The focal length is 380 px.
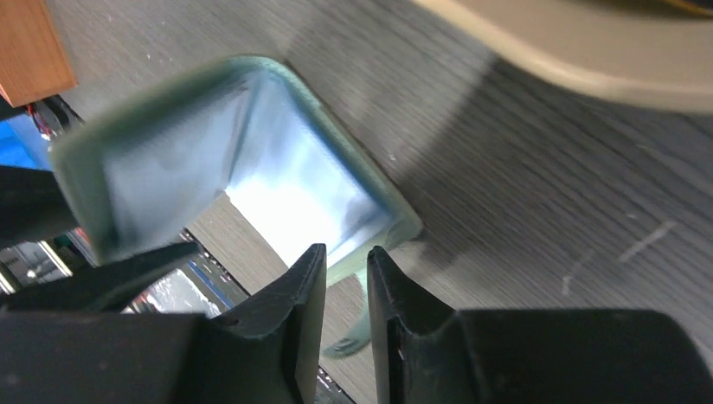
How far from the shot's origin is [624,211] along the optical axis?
0.090m

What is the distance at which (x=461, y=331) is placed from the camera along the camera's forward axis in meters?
0.034

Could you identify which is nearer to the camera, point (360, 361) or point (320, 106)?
point (320, 106)

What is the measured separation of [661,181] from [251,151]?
147 mm

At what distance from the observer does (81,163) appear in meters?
0.099

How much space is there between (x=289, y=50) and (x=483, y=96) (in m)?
0.072

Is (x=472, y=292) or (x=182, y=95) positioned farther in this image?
(x=472, y=292)

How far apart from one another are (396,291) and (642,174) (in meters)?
0.061

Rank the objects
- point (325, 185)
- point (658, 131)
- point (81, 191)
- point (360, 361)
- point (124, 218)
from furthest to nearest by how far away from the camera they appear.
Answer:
point (360, 361)
point (325, 185)
point (124, 218)
point (81, 191)
point (658, 131)

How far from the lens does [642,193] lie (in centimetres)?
8.5

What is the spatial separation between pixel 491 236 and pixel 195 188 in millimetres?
118

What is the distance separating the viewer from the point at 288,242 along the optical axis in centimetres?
19.9

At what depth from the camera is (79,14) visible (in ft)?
0.763

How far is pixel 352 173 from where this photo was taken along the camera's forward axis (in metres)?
0.140

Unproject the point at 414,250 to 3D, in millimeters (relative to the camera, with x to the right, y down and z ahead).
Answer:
(23, 19, 148)

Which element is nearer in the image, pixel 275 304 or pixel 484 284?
pixel 275 304

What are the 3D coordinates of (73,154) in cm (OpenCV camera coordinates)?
(-7.4, -1.2, 9.6)

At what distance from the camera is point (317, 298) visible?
0.106m

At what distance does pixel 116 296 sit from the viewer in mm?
137

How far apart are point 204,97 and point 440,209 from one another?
0.088 metres

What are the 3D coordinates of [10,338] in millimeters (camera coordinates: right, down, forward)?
(-30, 12, 32)

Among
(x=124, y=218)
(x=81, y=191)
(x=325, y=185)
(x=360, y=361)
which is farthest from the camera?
(x=360, y=361)

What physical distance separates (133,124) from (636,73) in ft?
0.382
